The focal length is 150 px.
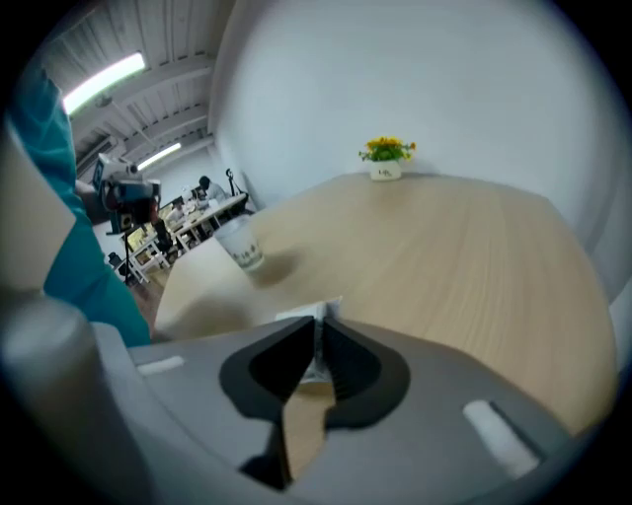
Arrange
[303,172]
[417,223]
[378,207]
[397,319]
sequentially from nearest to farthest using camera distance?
[397,319], [417,223], [378,207], [303,172]

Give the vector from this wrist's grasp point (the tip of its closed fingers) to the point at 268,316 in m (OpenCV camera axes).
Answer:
(-0.054, 0.033, 0.067)

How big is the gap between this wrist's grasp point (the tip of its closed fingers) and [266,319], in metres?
0.092

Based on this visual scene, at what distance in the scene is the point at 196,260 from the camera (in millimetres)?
392

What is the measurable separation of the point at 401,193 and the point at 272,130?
1.354 m

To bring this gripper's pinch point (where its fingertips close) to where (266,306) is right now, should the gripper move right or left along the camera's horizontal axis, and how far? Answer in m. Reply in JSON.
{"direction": "left", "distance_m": 0.061}

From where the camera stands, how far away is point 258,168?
1.760 meters

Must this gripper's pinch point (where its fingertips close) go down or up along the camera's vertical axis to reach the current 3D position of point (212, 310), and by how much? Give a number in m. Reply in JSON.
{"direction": "down", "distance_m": 0.049}

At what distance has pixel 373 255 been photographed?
207mm

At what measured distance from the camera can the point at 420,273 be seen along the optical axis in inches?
6.18

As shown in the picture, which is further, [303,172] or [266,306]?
[303,172]

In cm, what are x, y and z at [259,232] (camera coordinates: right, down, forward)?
(-16.5, -4.5, 41.1)

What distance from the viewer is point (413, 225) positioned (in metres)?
0.238

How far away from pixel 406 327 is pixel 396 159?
21.80 inches

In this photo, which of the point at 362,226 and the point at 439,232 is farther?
the point at 362,226

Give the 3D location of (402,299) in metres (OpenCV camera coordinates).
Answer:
(0.091, 0.054, 0.140)

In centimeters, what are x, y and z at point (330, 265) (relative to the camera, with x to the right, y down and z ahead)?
(2.0, 2.6, 21.8)

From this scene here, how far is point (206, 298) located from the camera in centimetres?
23.4

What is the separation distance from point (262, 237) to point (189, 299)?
225mm

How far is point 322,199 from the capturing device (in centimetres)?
49.4

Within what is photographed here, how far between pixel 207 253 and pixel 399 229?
1.695ft

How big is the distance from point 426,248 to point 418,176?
464 mm

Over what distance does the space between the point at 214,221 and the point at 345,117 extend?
1467 millimetres

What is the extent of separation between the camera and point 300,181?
1256 millimetres

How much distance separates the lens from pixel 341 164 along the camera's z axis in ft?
2.715

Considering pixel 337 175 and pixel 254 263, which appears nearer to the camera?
pixel 254 263

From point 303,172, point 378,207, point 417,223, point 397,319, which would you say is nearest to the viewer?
point 397,319
